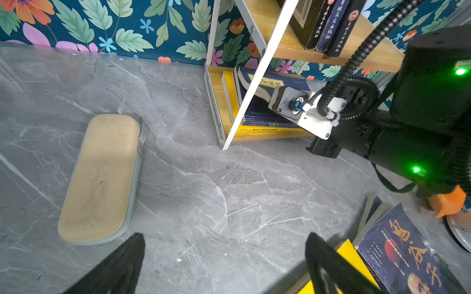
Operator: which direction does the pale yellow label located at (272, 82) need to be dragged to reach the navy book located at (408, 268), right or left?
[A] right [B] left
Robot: [A]
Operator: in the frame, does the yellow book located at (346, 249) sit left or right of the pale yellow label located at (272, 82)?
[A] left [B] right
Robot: [B]
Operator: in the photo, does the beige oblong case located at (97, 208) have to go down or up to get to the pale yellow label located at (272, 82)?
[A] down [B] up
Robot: [B]
